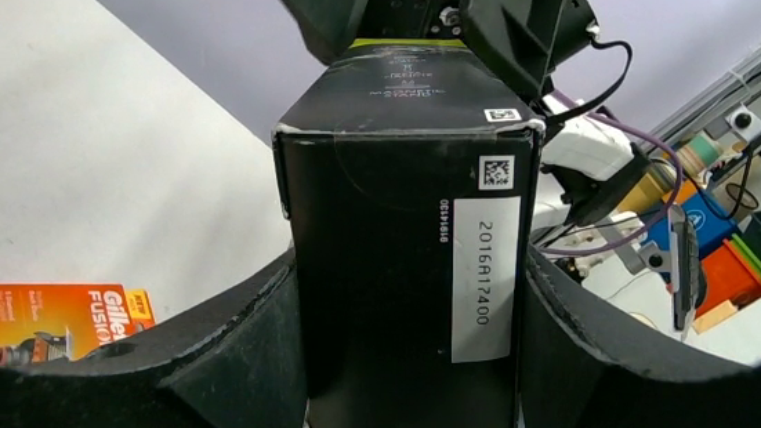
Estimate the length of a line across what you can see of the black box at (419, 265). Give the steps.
True size ~ 4.7 cm
Edge pixels: (297, 265), (521, 265)
Size in pixels = 521 - 297 = 224 px
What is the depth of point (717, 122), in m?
0.841
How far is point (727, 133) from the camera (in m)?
0.854
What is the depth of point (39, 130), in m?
0.505
